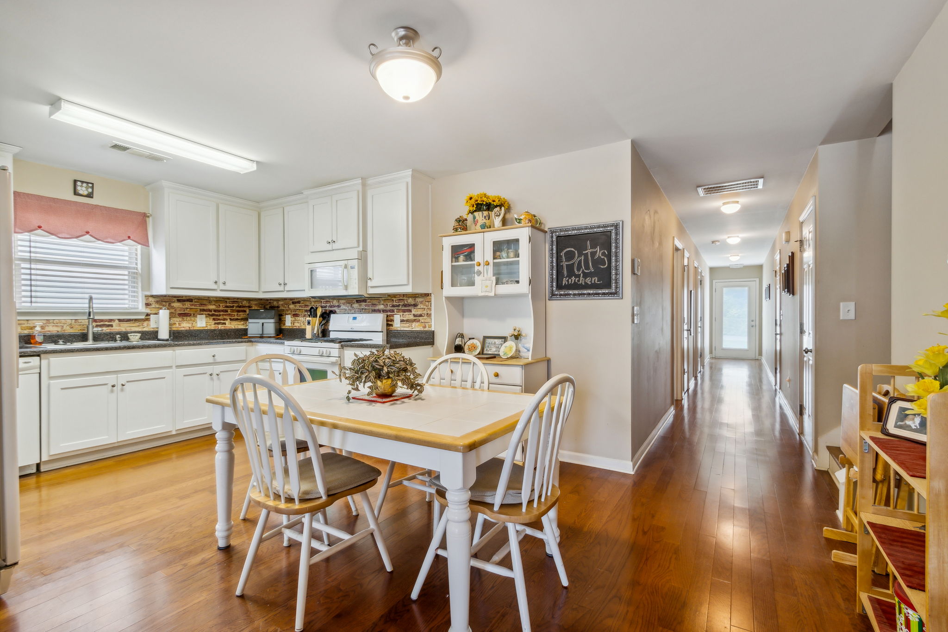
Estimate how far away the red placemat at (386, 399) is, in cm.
219.3
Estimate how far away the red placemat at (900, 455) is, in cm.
136.8
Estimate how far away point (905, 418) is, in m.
1.469
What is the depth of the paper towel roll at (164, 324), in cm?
445.3
